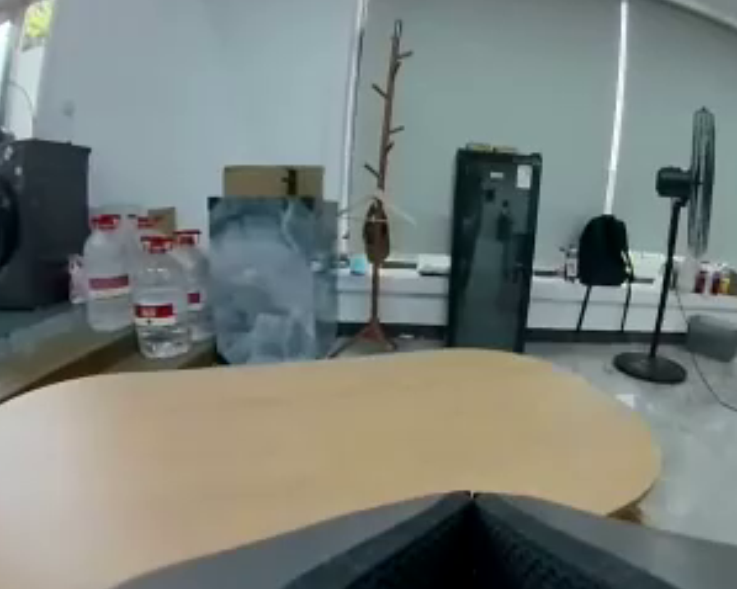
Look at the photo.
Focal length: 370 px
Question: In terms of distance to the camera, which is greater: the tabletop at (264, 447) or the surface at (570, 262)?
Answer: the surface at (570, 262)

Question: The tabletop at (264, 447) is how far from the surface at (696, 533) (metres)? A rough figure will do.
Answer: 1.0 meters

Question: So how far is the surface at (582, 368) from the surface at (481, 264) (metres)? A rough figure will do.
Answer: 0.8 meters

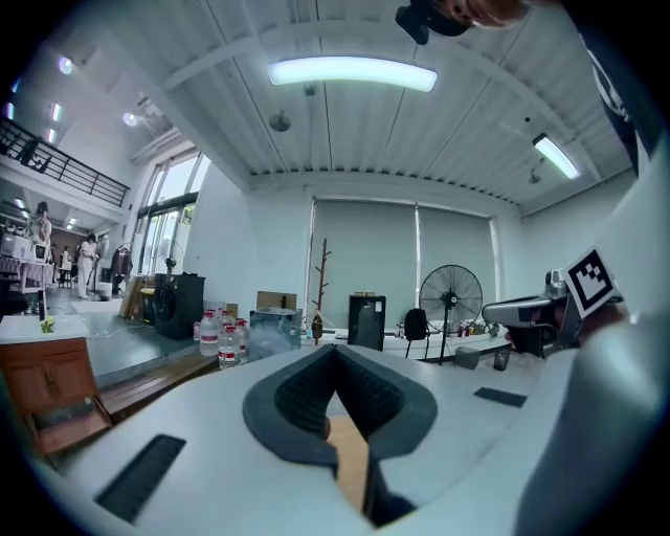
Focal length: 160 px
Question: In terms of distance to the camera, which is greater: the surface at (195, 292) or the surface at (190, 245)?
Answer: the surface at (190, 245)

Question: The surface at (197, 278) is how far from the surface at (190, 245) (metres)? A rough figure will do.
Answer: 1.1 meters

Question: So how far is the surface at (349, 288) from the surface at (206, 195) (metres)? A rough figure will do.
Answer: 3.3 meters

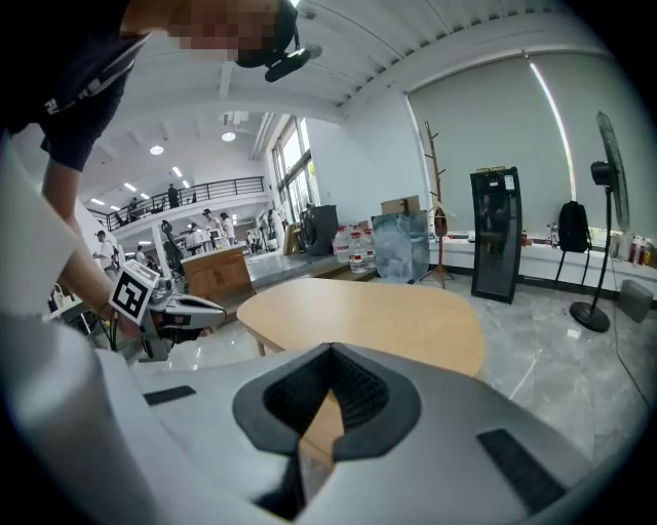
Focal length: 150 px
Question: In terms of distance to the camera, which is greater: the tabletop at (369, 318) or the surface at (303, 159)?
Answer: the surface at (303, 159)

Question: The surface at (394, 192) is how far from the tabletop at (369, 318) (metres)? A rough figure will do.
Answer: 2.1 meters

Question: So how far is the surface at (286, 342) from the surface at (436, 310) (metres)? A rough figure will do.
Answer: 0.5 meters

